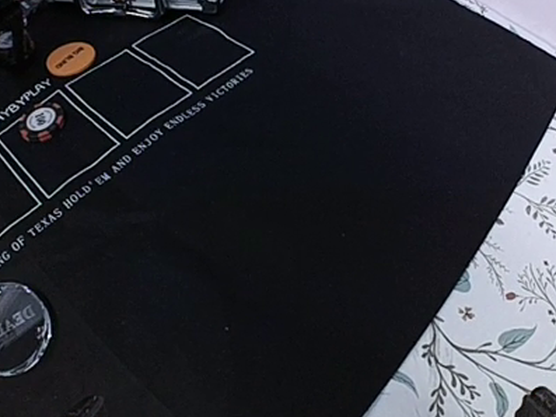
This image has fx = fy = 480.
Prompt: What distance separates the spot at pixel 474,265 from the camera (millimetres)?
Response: 308 mm

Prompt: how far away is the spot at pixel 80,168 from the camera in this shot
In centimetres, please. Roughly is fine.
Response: 34 cm

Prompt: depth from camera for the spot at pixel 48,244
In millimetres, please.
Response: 300 mm

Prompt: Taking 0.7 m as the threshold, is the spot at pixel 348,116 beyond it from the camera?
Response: no

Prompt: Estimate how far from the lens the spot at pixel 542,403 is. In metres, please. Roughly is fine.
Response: 0.08 m

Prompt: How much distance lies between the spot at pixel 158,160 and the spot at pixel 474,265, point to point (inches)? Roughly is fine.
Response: 9 in

